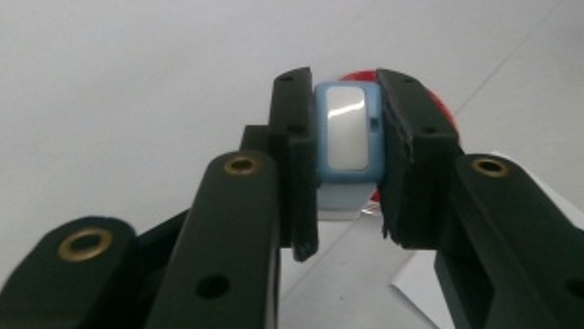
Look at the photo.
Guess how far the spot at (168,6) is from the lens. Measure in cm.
24.1 cm
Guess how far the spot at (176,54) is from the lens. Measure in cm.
22.7 cm
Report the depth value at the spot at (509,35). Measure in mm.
268 mm
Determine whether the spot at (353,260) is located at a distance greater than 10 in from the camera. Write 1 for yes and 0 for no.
0
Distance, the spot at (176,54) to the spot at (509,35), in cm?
21.4 cm
